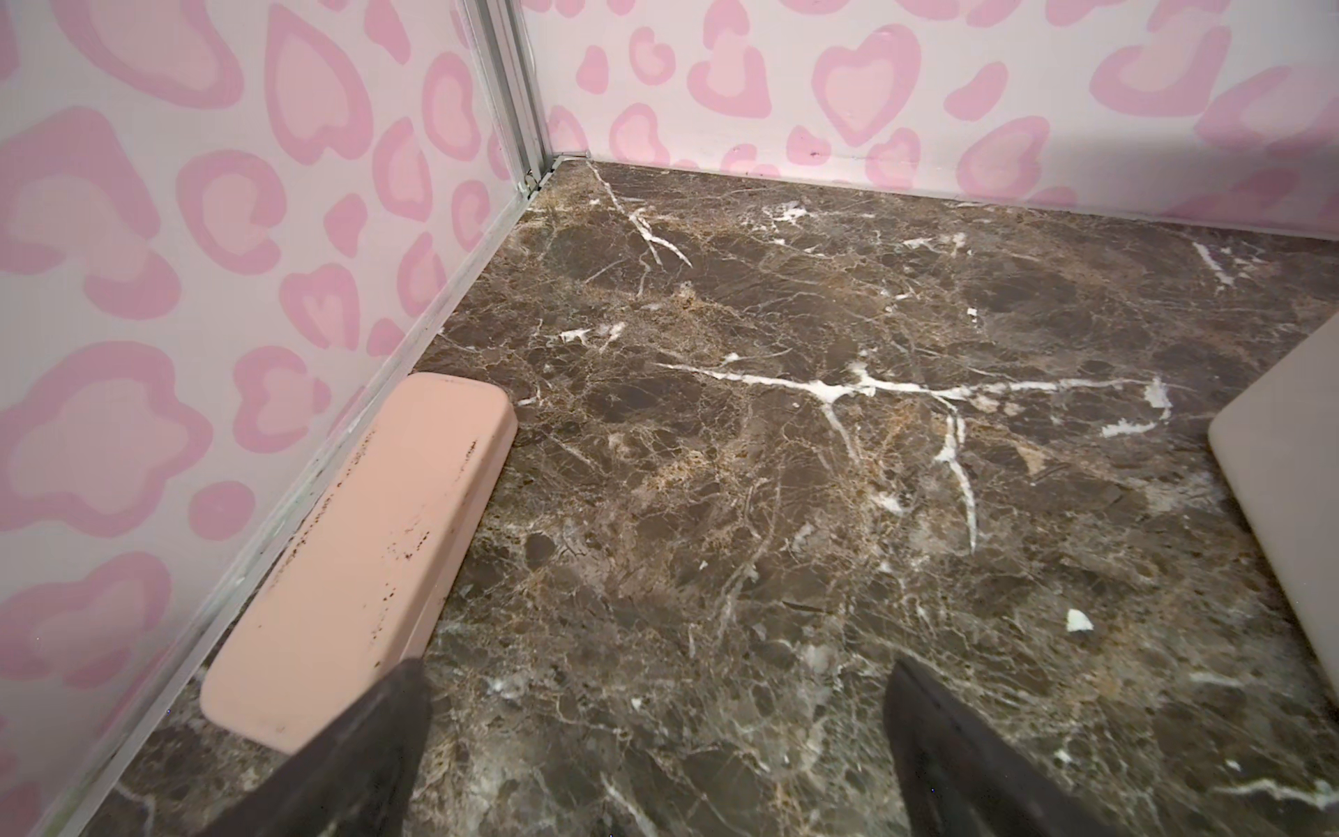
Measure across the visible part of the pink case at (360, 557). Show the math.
Physical size ≈ 7.3 cm
Edges: (305, 521), (441, 610)
Size in pixels = sqrt((441 - 305)^2 + (610 - 521)^2) = 163 px
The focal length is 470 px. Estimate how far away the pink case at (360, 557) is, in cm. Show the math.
Depth = focal length * physical size / size in pixels = 470 * 7.3 / 163 = 21.0 cm
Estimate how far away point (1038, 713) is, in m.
0.18
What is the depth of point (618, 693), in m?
0.19
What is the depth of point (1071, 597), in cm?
20.1
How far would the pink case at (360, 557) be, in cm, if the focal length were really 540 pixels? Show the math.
Depth = focal length * physical size / size in pixels = 540 * 7.3 / 163 = 24.2 cm
